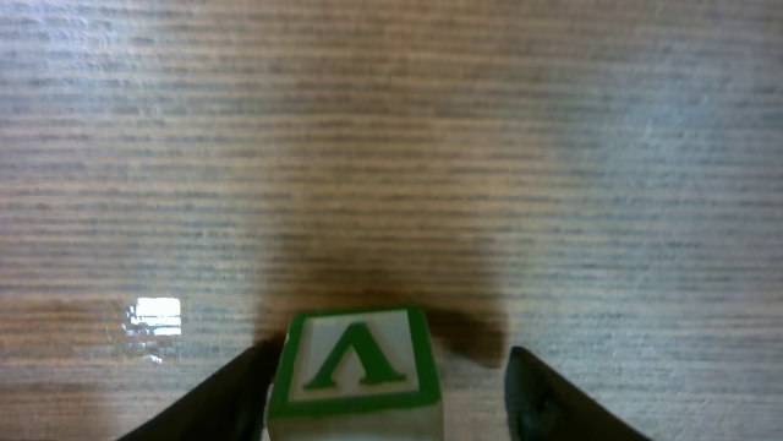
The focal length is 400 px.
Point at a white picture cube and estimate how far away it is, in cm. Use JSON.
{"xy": [357, 386], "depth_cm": 7.2}
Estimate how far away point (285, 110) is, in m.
0.074
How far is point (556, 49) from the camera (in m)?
0.072
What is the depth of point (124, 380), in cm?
9.7
